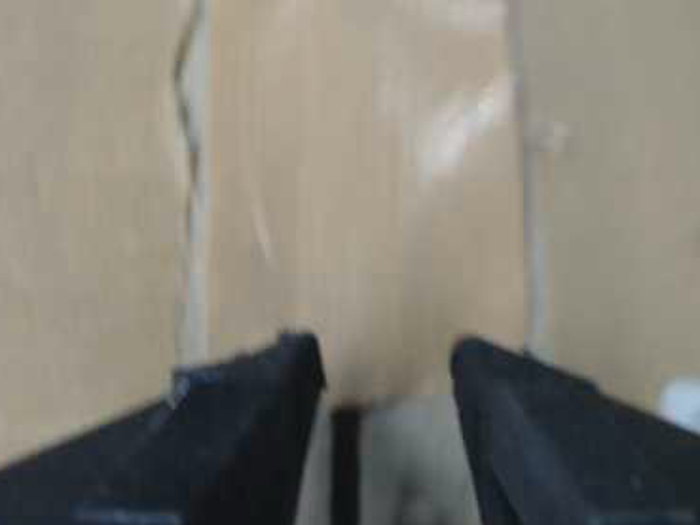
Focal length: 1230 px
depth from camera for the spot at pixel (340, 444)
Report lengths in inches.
7.0
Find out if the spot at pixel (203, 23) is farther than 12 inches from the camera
No.
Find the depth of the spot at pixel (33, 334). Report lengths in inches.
7.1
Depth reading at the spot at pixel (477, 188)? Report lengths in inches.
7.7
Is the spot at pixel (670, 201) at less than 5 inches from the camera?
No.
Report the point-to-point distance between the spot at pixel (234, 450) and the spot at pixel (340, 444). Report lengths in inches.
2.5
